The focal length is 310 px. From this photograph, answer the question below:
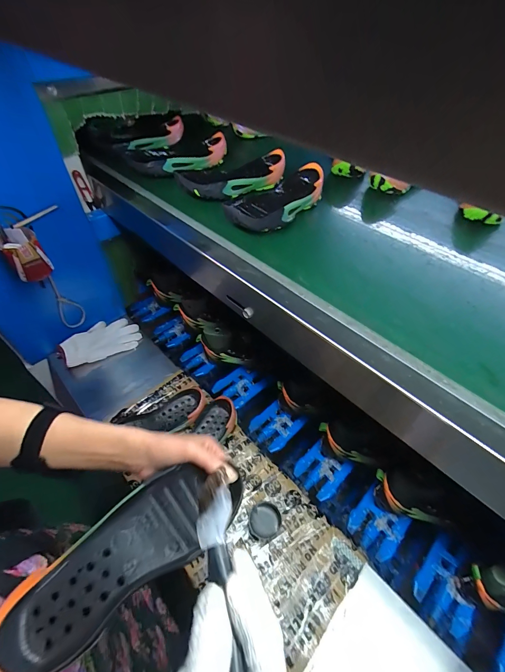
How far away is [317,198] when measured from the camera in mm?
609

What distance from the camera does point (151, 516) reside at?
336 millimetres

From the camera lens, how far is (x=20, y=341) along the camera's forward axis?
78.4cm

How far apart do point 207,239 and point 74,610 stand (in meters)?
0.497

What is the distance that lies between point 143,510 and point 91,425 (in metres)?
0.116

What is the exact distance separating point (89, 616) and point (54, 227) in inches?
29.02

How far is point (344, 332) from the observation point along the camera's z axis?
397 mm

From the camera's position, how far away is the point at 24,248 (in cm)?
60.1

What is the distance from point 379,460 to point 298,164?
2.053ft

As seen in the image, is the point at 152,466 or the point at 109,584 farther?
the point at 152,466

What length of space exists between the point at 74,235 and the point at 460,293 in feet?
2.715

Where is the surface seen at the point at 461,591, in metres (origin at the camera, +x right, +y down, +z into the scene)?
(0.366, 0.448, 0.541)

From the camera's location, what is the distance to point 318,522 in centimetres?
58.0

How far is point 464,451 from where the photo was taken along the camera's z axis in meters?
0.539

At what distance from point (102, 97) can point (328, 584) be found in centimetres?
102.1

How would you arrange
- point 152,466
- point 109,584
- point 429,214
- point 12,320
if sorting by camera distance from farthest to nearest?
point 12,320, point 429,214, point 152,466, point 109,584

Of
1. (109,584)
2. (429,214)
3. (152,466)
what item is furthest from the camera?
(429,214)

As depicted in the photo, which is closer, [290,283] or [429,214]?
[290,283]

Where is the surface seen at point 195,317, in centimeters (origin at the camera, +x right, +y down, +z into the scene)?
(-16.4, -5.3, 89.1)

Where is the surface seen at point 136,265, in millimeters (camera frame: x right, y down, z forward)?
(-341, -207, 908)

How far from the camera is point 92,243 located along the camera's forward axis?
2.600ft

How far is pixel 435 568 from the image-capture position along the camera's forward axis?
0.566 metres

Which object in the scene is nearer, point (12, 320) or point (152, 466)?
point (152, 466)
